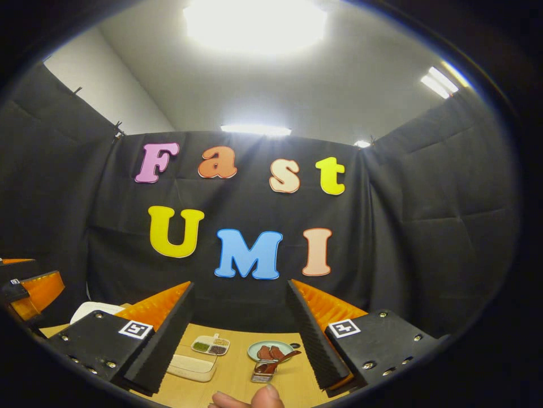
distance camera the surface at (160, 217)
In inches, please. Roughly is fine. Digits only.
33
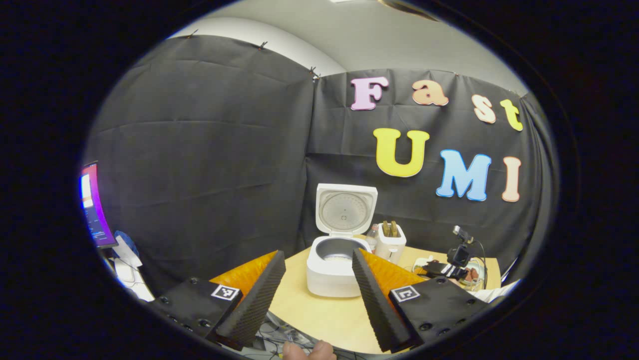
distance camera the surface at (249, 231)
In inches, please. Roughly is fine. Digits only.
36
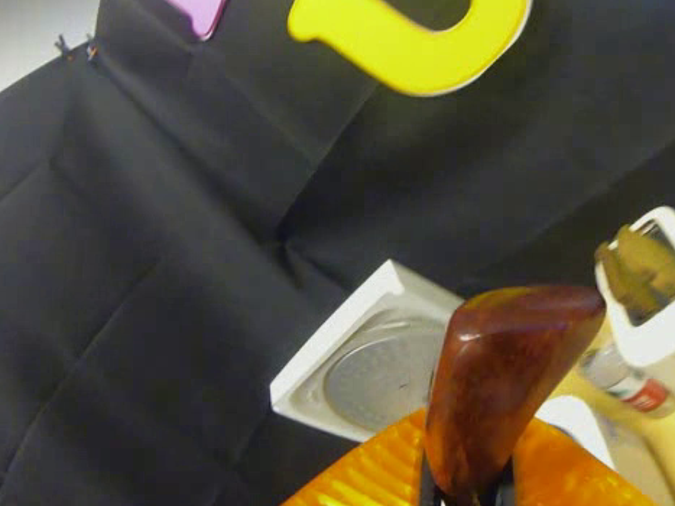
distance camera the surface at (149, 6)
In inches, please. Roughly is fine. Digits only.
30
